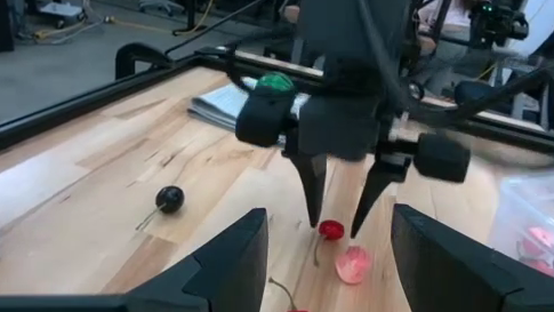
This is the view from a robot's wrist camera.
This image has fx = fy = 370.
| depth reading for the surface at (x=67, y=10) | 367.3 centimeters. |
| depth reading for the dark berry at (x=170, y=199) | 33.1 centimeters. |
| depth reading for the surface at (x=395, y=109) | 24.0 centimeters. |
| depth reading for the surface at (x=150, y=1) | 451.6 centimeters. |
| depth reading for the surface at (x=392, y=293) | 29.3 centimeters. |
| depth reading for the surface at (x=142, y=116) | 50.7 centimeters. |
